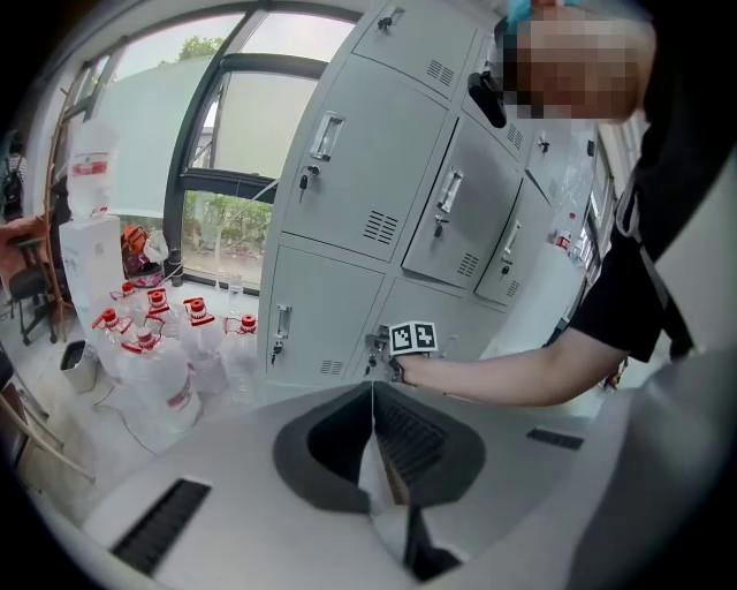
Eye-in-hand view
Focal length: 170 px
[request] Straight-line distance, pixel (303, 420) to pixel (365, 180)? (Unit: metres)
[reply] 0.402 metres
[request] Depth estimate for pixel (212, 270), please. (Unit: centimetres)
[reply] 103.2 centimetres
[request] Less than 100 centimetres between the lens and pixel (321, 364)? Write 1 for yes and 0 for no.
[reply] 1
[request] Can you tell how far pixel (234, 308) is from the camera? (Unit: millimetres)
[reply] 865 millimetres
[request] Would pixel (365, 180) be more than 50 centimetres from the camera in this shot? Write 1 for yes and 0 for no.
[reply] 0
